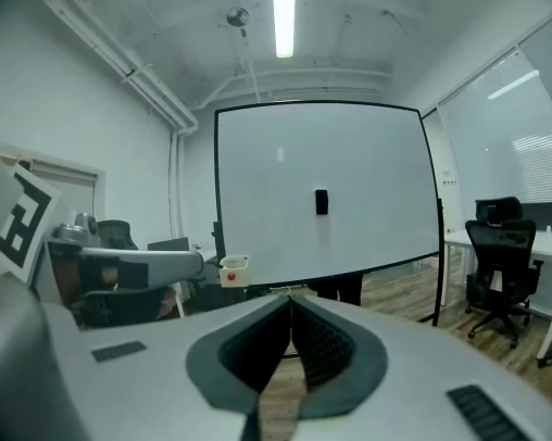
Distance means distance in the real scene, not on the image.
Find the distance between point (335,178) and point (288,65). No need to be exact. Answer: 107 inches.
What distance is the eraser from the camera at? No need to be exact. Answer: 27 inches.
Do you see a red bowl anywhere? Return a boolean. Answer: False
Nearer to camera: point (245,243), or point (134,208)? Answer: Point (245,243).
